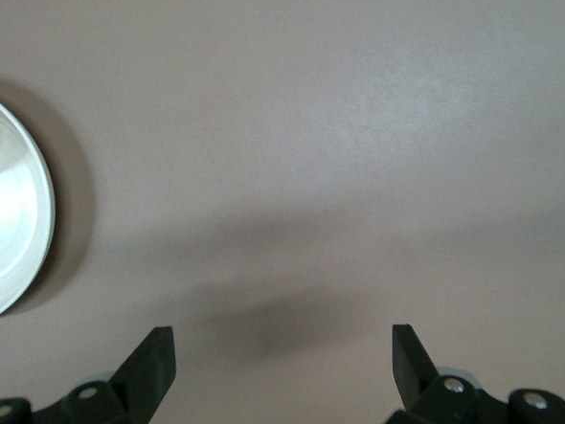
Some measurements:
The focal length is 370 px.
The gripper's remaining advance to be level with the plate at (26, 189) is 11.8 cm.
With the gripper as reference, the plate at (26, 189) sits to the left.
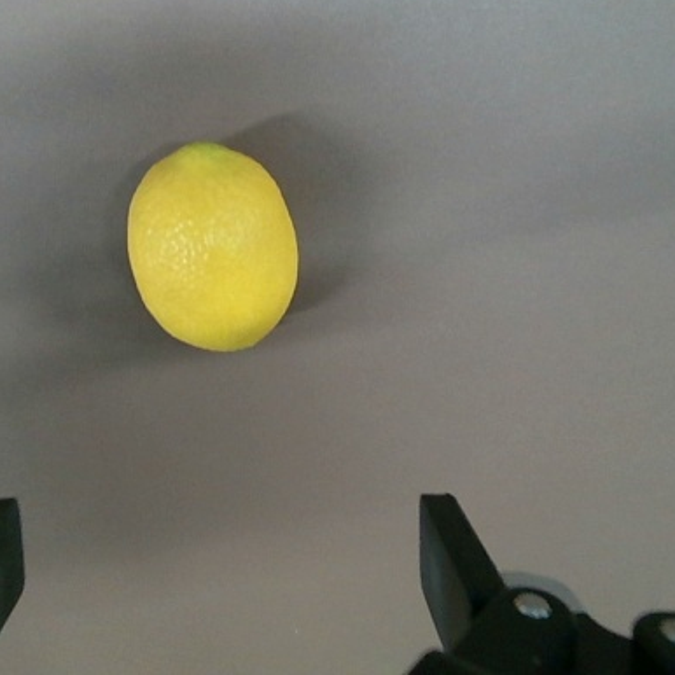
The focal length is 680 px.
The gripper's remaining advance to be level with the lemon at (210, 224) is 8.3 cm.
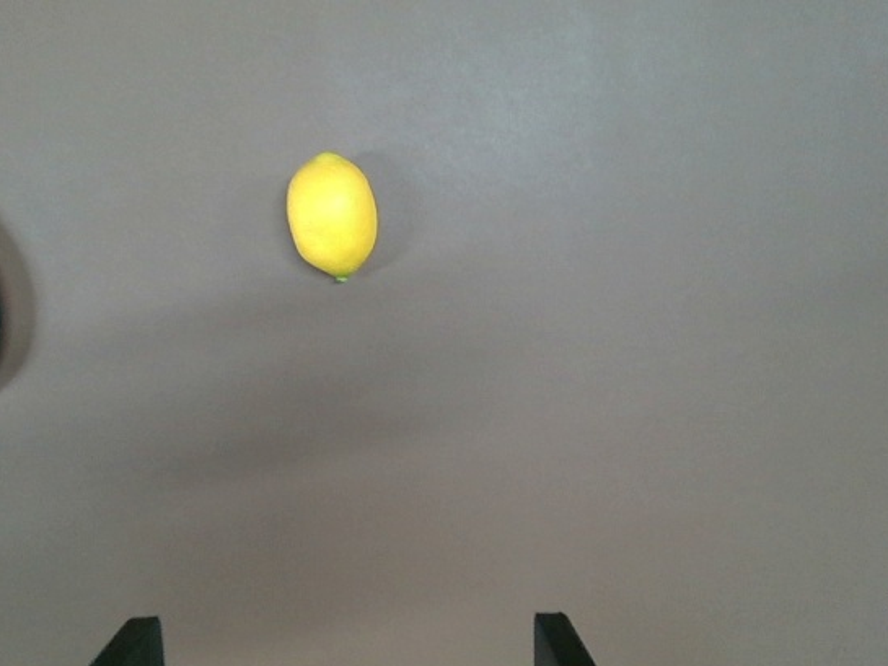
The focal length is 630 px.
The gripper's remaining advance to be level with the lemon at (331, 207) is 29.3 cm.
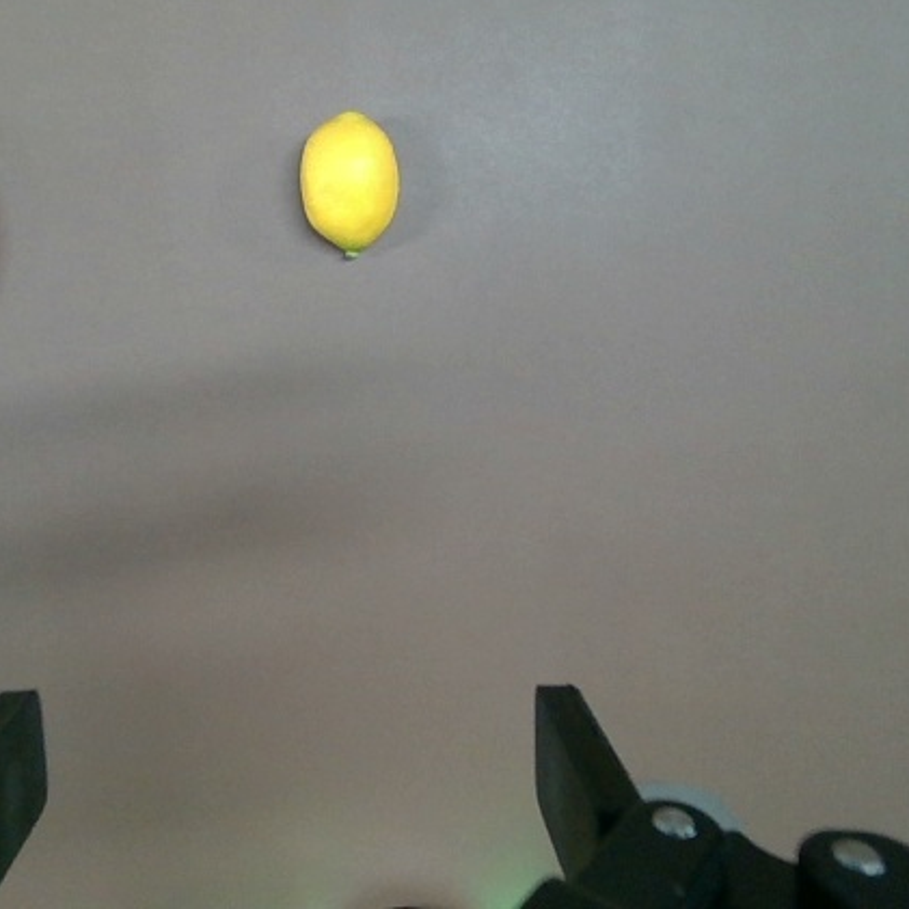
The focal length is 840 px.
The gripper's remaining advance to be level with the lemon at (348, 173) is 38.2 cm.
